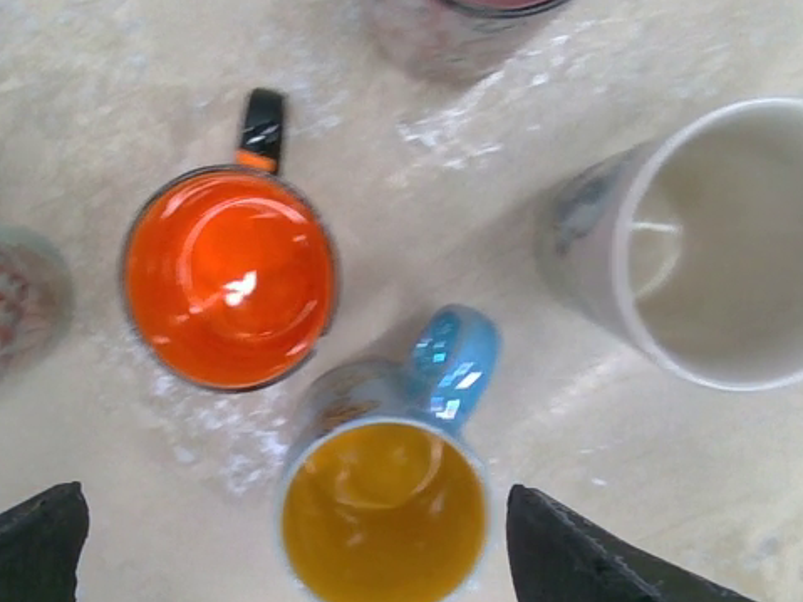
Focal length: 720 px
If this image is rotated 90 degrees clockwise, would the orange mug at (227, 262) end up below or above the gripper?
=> above
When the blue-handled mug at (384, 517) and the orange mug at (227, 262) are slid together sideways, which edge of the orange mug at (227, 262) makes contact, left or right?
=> right
